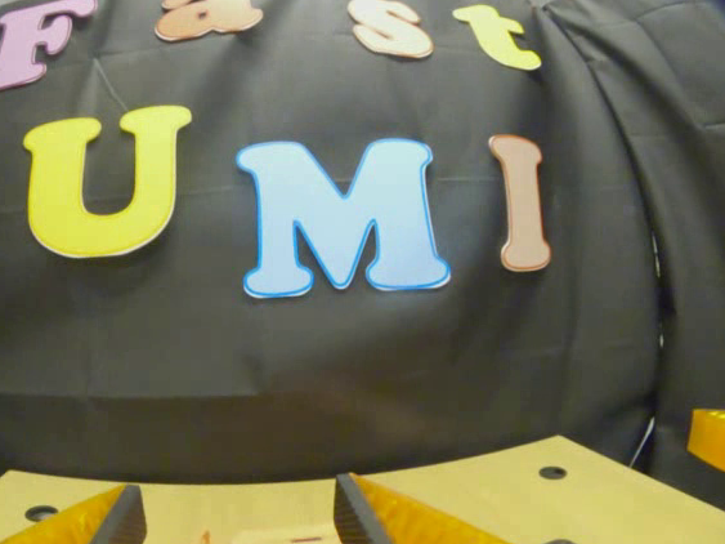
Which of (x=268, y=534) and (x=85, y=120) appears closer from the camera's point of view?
(x=268, y=534)

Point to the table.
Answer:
(565,504)

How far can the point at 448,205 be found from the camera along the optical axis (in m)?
0.821

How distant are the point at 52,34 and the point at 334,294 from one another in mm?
1056

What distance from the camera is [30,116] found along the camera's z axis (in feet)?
2.114

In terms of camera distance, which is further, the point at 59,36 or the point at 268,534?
the point at 59,36

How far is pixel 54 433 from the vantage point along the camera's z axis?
22.24 inches

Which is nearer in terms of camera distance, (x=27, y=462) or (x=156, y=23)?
(x=27, y=462)

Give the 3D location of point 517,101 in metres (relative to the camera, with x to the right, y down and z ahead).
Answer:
(0.411, -0.466, 0.889)

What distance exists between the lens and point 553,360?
2.785ft

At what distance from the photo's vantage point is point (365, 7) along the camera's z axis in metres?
0.846

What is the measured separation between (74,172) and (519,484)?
1.082 meters

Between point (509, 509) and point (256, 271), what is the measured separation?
0.637 meters

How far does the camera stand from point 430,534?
0.099 meters

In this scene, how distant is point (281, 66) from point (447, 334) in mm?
704

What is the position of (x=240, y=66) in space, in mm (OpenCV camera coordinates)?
(-223, -509, 761)

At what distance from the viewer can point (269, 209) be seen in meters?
0.731

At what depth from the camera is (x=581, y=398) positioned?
0.851 meters
